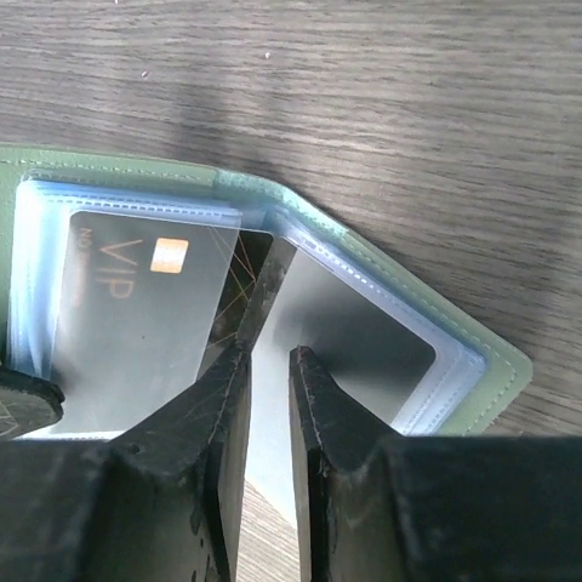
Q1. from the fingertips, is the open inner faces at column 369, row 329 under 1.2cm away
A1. no

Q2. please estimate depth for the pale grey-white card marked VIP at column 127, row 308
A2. 13.7cm

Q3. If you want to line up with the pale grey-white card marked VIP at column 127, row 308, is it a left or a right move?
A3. left

